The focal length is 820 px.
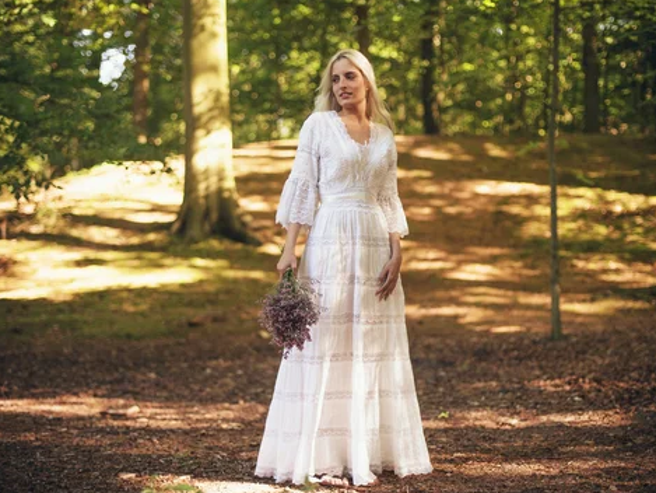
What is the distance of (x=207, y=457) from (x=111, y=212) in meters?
12.2

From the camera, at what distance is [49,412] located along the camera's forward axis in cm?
777

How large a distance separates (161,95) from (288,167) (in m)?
11.3

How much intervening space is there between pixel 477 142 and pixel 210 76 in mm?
9237

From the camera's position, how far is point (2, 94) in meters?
10.3

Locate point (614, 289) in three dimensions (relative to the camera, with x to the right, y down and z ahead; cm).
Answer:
(486, 72, 1383)

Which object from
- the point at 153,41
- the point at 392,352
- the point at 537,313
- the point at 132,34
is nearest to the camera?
the point at 392,352

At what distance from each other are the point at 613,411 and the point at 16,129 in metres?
7.55

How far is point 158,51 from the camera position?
2530 cm

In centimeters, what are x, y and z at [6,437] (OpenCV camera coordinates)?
(-252, 150, 650)

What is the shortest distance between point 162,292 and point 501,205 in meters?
8.24

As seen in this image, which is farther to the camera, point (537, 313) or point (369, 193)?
point (537, 313)

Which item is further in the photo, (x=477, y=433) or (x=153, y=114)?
(x=153, y=114)

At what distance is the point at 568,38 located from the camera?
21162 millimetres

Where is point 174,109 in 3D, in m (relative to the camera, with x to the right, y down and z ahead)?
(-5.66, -5.02, 30.44)

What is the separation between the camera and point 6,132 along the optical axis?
10098mm

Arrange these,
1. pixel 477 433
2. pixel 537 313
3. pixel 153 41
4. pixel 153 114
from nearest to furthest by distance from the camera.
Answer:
pixel 477 433, pixel 537 313, pixel 153 41, pixel 153 114

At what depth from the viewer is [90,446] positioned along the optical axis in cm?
628

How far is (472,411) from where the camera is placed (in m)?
7.51

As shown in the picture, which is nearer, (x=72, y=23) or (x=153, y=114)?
(x=72, y=23)

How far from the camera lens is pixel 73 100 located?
35.4ft

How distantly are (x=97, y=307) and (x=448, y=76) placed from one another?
696 inches

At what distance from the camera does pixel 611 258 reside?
15.7 m
